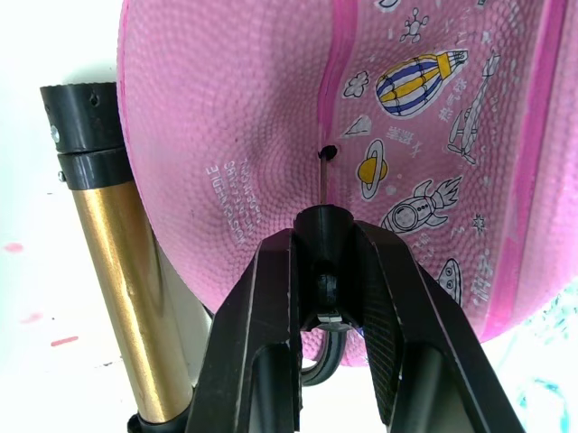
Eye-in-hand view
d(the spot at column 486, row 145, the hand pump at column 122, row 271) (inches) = 5.3
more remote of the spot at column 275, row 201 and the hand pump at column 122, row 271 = hand pump at column 122, row 271
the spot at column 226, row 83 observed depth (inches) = 3.3
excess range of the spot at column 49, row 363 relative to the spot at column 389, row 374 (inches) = 4.1
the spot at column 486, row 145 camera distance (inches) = 3.7
